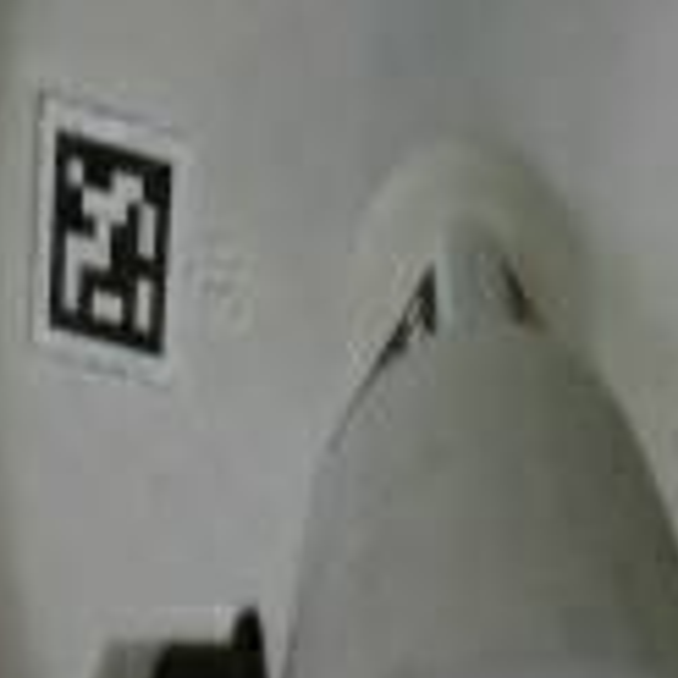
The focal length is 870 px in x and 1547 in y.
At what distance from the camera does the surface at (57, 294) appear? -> 0.162 meters
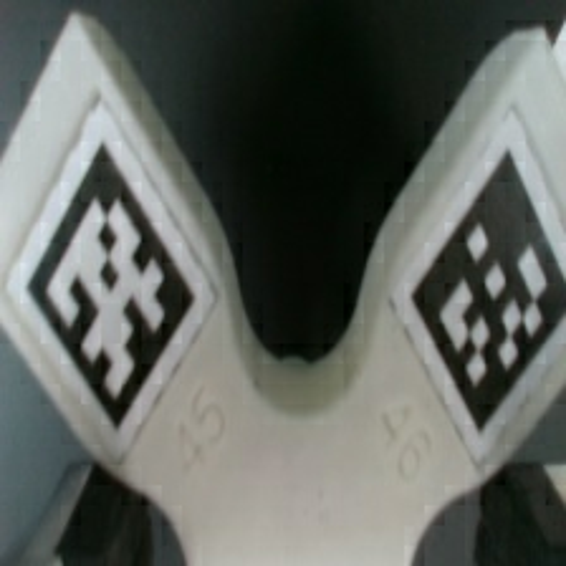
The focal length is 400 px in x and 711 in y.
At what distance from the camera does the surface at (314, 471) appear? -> 0.064 meters
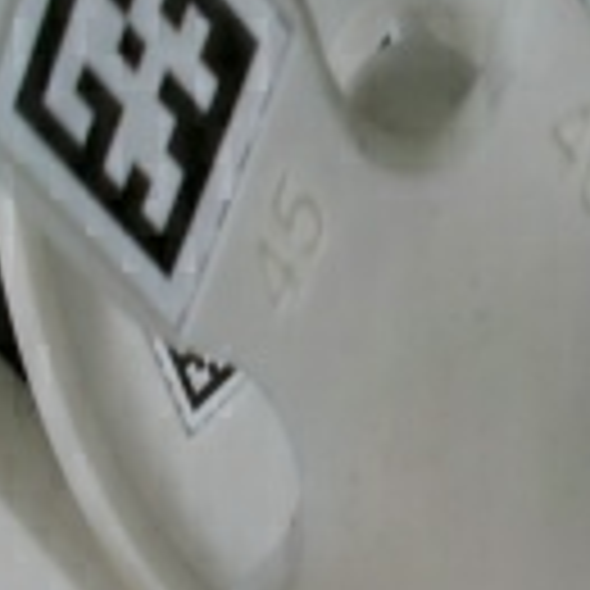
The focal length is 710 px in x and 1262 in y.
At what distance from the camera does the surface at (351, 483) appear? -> 0.090 meters
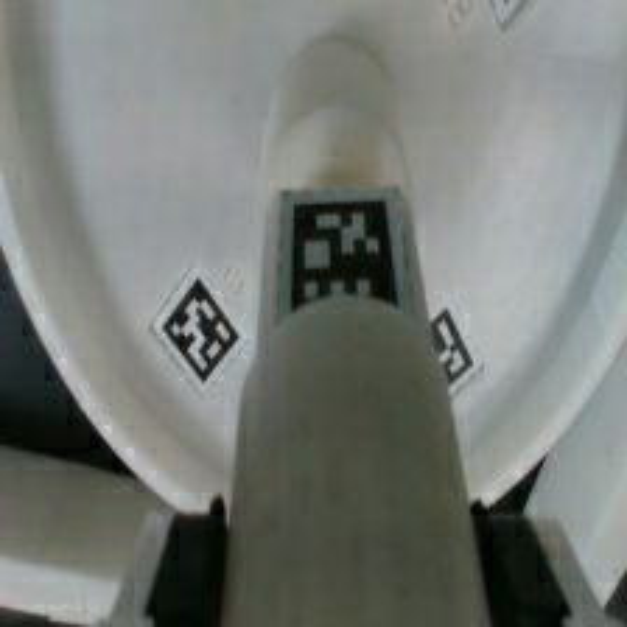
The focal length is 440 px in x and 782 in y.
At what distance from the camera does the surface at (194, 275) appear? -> 0.153 meters
